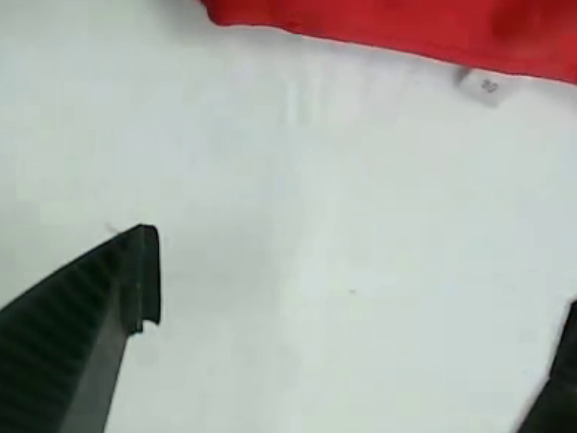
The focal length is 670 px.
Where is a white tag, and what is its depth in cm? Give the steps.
Location: (488, 87)
Opposite edges: (460, 82), (511, 92)
Size in the image = √((511 − 460)² + (92 − 82)²) = 52 px
True size ≈ 1.4 cm
Depth = focal length × true size / size in the image = 670 × 1.4 / 52 = 18.0 cm
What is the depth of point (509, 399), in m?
0.222
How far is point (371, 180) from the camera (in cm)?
19.5
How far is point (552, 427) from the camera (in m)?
0.081
